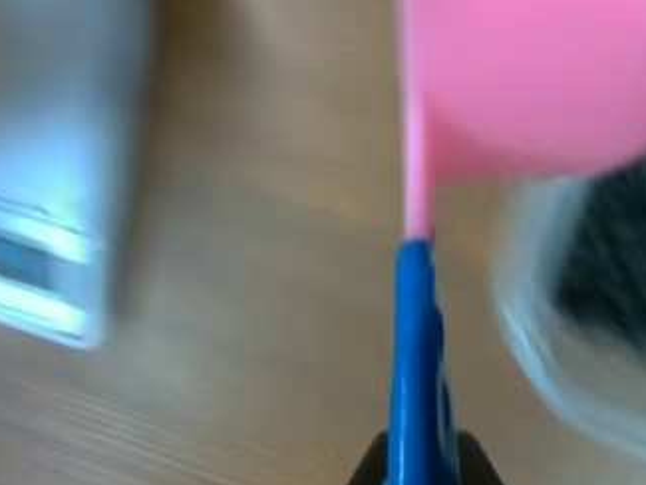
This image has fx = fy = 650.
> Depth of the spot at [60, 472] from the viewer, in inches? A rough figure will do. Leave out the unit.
14
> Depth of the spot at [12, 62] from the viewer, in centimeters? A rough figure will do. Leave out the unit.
28
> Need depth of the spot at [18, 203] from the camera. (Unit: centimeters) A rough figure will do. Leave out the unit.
30
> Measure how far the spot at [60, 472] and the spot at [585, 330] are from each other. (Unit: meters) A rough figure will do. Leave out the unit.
0.28
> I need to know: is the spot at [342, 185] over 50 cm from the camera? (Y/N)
N
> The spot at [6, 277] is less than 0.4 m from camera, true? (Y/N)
Y
